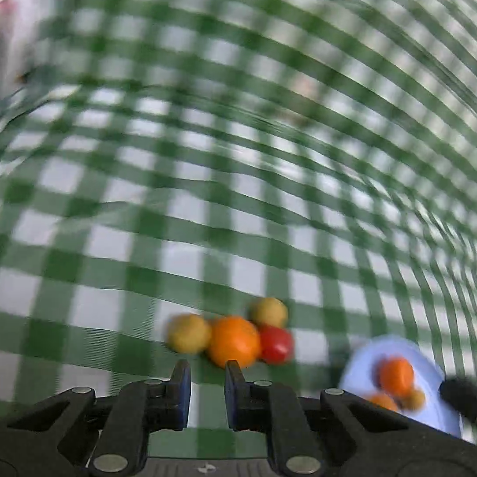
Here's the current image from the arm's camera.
farther from viewpoint the small yellow-brown fruit at (189, 331) vs the light blue plate at (358, 379):
the light blue plate
the red tomato at (277, 343) distance from viewpoint:
9 inches
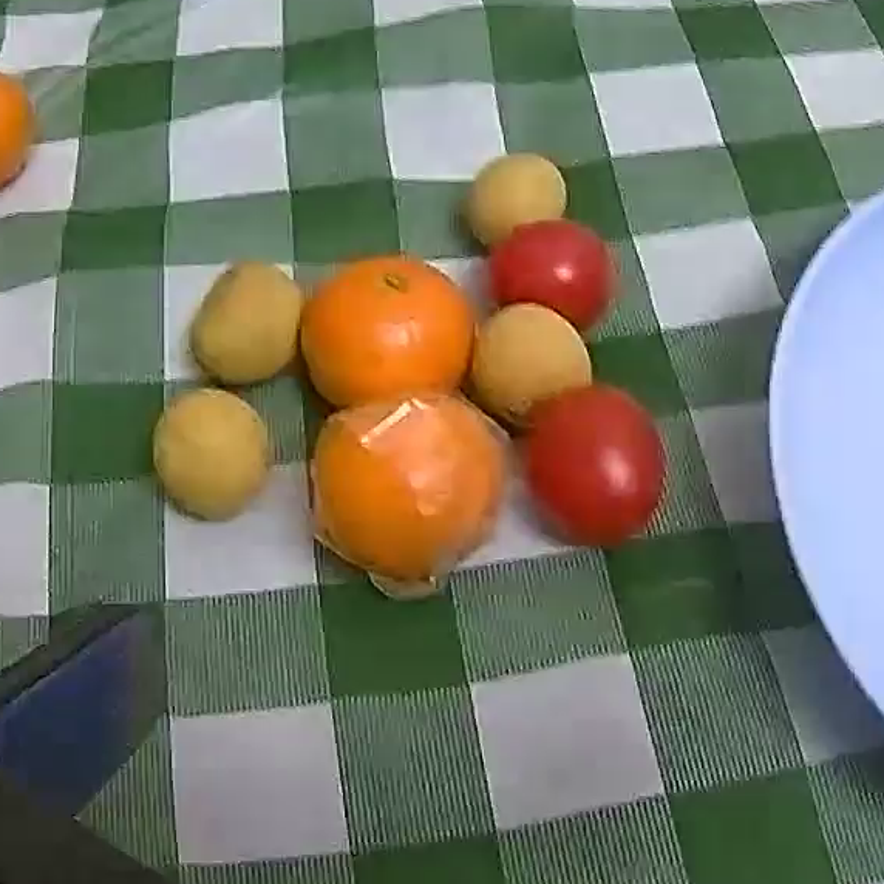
the small yellow fruit at (206, 442) distance from viewpoint:
9 inches
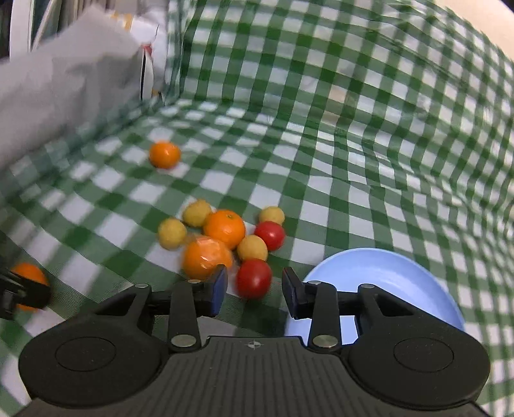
the blue plate at (347, 269) distance from viewpoint:
8 inches
